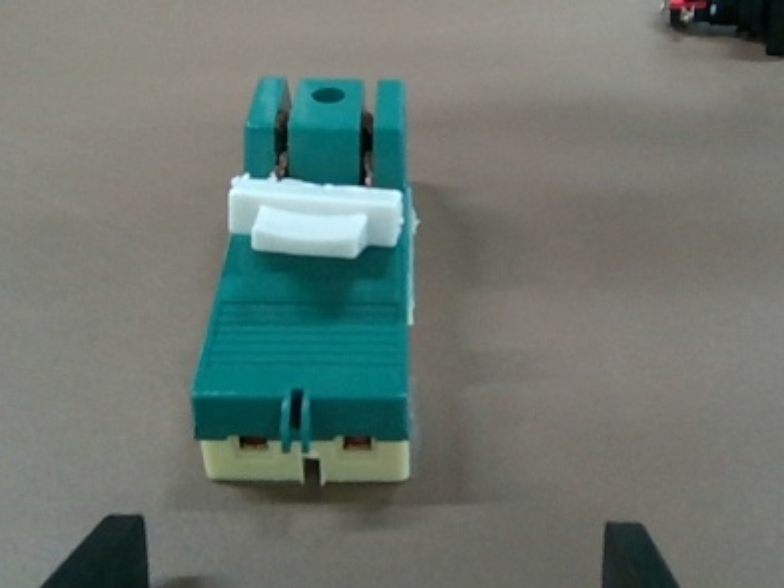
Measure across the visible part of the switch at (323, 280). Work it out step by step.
Physical size ≈ 4.4 cm
Opposite edges: (219, 278), (414, 283)
Apparent size = √((414 - 219)² + (283 - 278)²) = 195 px
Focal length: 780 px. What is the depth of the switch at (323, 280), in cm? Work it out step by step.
Depth = focal length · physical size / apparent size = 780 · 4.4 / 195 = 17.6 cm
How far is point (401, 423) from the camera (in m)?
0.156
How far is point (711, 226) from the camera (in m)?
0.247
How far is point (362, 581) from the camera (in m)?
0.152
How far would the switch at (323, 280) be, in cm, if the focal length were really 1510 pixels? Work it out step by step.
Depth = focal length · physical size / apparent size = 1510 · 4.4 / 195 = 34.1 cm
